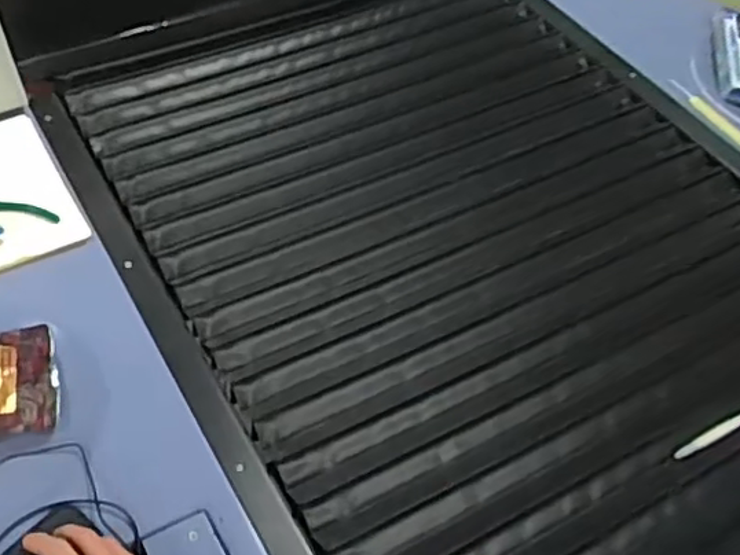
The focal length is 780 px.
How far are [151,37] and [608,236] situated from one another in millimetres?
679

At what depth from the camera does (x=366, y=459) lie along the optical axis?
0.75m

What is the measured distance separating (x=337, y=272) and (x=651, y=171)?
45.6 centimetres

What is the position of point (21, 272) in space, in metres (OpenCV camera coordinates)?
(-0.387, -0.006, 0.827)

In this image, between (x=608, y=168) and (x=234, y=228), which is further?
(x=608, y=168)

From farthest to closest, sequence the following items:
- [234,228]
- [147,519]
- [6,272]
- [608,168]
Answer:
1. [608,168]
2. [234,228]
3. [6,272]
4. [147,519]

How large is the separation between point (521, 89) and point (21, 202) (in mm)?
686

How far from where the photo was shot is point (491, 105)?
109.7cm

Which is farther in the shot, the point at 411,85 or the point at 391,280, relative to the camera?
the point at 411,85

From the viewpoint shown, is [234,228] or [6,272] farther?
[234,228]

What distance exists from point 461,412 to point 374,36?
666 mm

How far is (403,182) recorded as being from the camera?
0.99 meters

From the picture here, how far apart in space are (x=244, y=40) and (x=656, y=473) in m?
0.81

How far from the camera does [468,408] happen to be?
2.590ft

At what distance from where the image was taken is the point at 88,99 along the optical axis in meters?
1.04

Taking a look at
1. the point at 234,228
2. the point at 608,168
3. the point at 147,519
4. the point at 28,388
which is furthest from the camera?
the point at 608,168

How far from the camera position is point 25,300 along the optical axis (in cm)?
81.2

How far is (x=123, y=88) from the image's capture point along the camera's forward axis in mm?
1069

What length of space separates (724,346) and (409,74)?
558 millimetres

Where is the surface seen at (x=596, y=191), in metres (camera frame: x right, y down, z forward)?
(0.289, -0.110, 1.053)

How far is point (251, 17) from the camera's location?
116.6 centimetres

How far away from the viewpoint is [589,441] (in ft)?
2.71

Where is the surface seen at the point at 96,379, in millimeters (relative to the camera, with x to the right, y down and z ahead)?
(-279, 105, 766)
